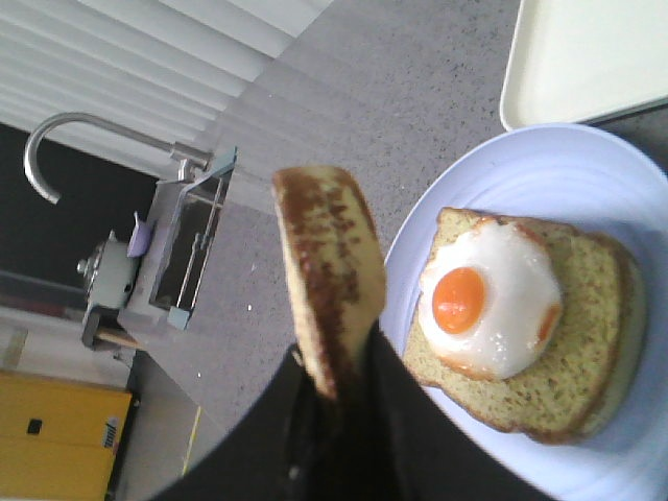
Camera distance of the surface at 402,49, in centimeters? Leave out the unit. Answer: 52.4
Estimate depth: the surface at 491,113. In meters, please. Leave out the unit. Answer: 0.368
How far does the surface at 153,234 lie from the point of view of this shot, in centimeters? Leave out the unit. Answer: 168.8
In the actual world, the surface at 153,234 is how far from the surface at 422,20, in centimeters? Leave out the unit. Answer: 137.4
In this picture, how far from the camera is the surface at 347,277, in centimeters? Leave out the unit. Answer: 10.0
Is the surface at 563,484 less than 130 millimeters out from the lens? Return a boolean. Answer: false
